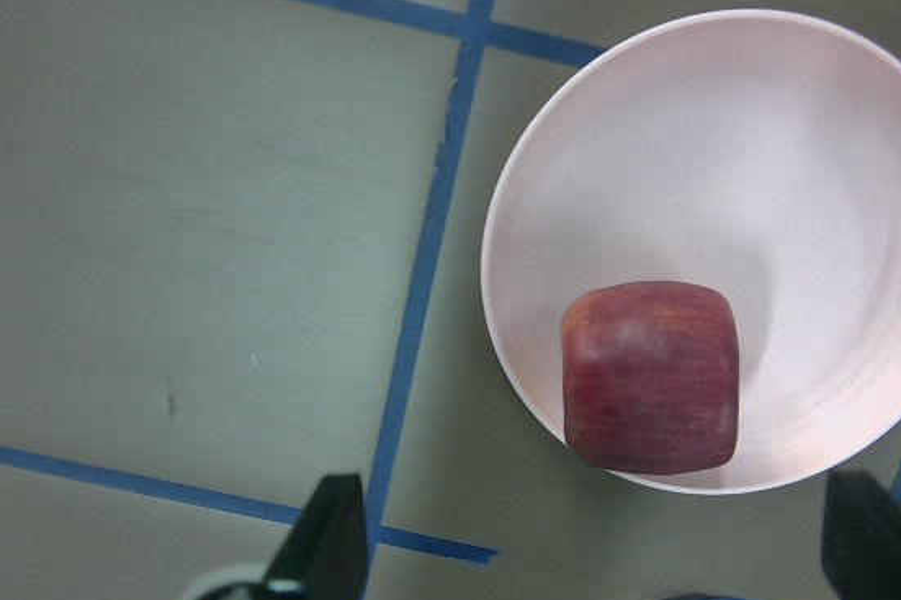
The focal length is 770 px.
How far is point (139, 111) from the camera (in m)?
0.320
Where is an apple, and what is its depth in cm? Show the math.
Location: (648, 344)
Edges: (649, 282), (649, 473)
Span in the image = 473 - 282 = 191 px
Actual span ≈ 7.0 cm
Depth = focal length * actual span / span in the image = 770 * 7.0 / 191 = 28.2 cm
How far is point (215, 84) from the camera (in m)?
0.316
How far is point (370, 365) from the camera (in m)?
0.350
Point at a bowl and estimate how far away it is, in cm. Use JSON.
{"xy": [749, 154], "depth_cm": 31.5}
